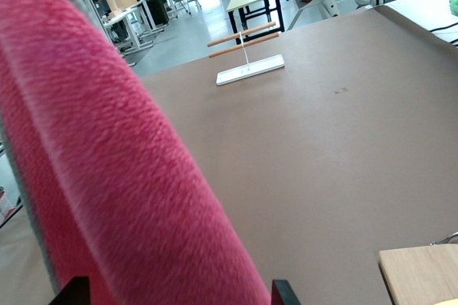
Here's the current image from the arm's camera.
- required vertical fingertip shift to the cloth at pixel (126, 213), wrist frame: 1.8 inches up
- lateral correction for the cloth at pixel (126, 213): left
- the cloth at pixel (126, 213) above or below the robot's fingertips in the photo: above
